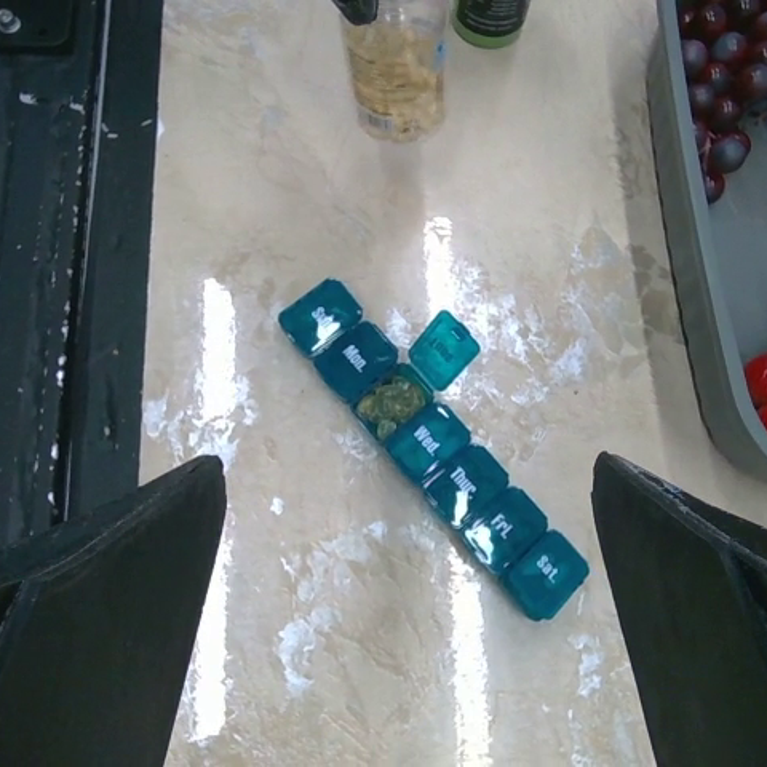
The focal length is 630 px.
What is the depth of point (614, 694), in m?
0.312
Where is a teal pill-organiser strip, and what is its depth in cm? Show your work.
Position in the image: (499, 523)
Endpoints: (331, 280), (583, 577)
Span in pixels = sqrt((583 - 331)^2 + (577 - 280)^2) = 390 px
Physical span: about 19.7 cm
Distance from the camera = focal length * physical span / span in pixels = 630 * 19.7 / 390 = 31.8 cm
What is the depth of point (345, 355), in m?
0.325
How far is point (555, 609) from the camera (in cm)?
29.0
